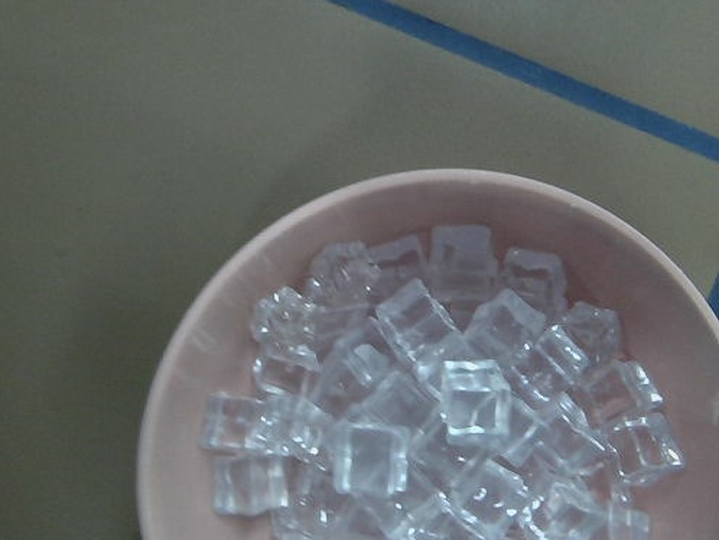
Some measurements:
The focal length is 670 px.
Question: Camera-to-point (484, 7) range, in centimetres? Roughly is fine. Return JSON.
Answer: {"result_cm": 31}

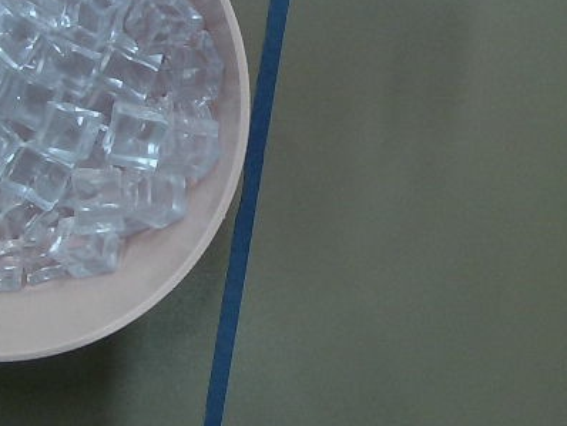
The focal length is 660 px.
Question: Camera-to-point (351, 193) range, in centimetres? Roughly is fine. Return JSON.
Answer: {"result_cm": 36}

